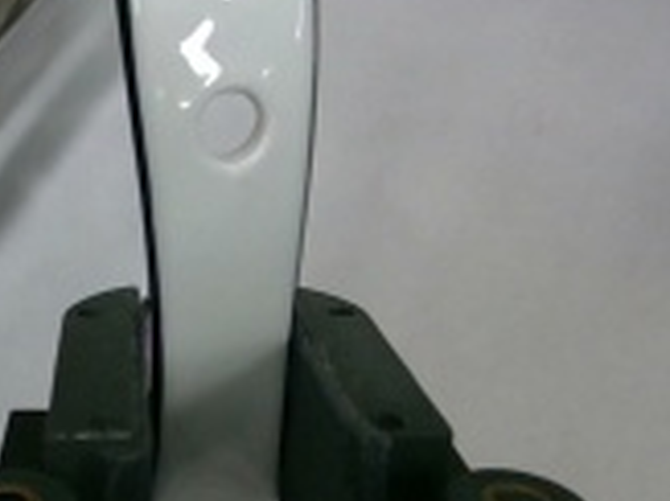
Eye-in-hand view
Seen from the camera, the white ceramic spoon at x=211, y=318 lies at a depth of 91 millimetres.
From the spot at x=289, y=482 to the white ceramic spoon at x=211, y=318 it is 19 millimetres.
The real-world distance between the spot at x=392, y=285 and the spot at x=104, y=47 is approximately 72 millimetres.
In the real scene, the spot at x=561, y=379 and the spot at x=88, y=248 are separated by 91 millimetres, point to point.
